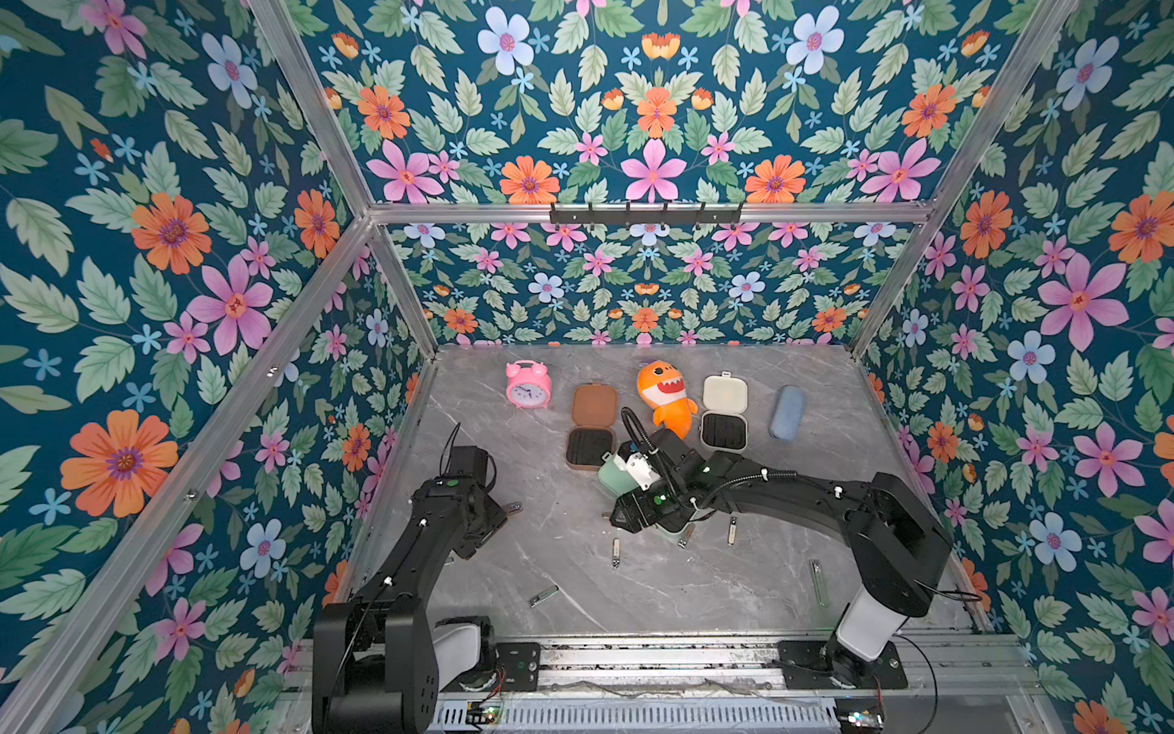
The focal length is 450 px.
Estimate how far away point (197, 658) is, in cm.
60.1
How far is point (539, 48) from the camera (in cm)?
73.3
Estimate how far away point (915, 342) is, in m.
1.045
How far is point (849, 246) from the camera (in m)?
1.031
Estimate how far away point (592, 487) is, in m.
0.973
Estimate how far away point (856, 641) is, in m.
0.621
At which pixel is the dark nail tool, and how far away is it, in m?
(547, 592), 0.833 m
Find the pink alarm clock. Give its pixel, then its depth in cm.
(529, 383), 104.4 cm
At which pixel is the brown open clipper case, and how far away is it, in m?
(590, 438), 1.034 m
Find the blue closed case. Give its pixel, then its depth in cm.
(791, 401), 109.2 cm
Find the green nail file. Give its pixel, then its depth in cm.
(820, 588), 82.9 cm
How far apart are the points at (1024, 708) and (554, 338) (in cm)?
117.8
